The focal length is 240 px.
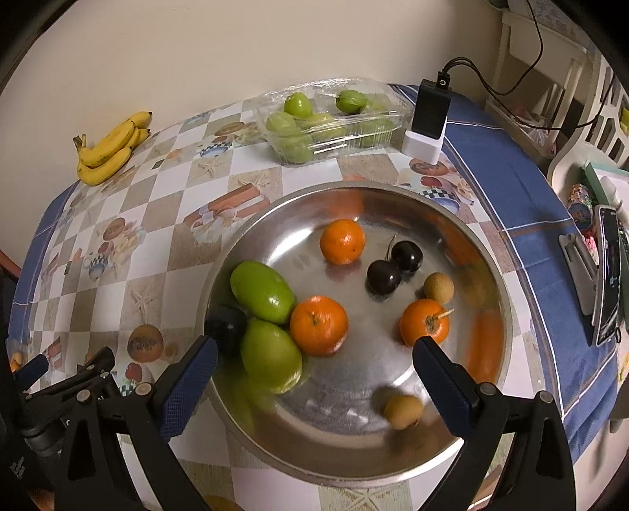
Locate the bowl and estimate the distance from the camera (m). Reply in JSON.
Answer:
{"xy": [392, 444], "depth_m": 0.127}

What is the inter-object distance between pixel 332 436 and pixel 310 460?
0.089ft

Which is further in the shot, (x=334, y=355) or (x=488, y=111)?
(x=488, y=111)

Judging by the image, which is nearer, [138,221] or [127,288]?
[127,288]

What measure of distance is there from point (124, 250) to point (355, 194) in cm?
28.5

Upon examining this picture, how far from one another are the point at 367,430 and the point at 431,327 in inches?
3.37

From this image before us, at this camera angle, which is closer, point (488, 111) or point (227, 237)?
point (227, 237)

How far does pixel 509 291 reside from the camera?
170 mm

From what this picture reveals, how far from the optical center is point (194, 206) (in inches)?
9.97

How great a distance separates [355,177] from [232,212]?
0.139 meters

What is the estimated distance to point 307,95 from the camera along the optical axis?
0.902 ft

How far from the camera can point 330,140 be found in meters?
0.241

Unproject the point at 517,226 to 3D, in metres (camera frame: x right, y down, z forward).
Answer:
(0.235, -0.050, 0.200)

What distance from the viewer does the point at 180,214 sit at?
9.86 inches

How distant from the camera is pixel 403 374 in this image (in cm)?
15.7

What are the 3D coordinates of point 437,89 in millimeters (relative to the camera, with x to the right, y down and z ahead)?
(134, -196, 179)

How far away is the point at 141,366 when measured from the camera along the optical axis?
0.173 metres

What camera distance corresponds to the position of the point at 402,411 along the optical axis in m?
0.128
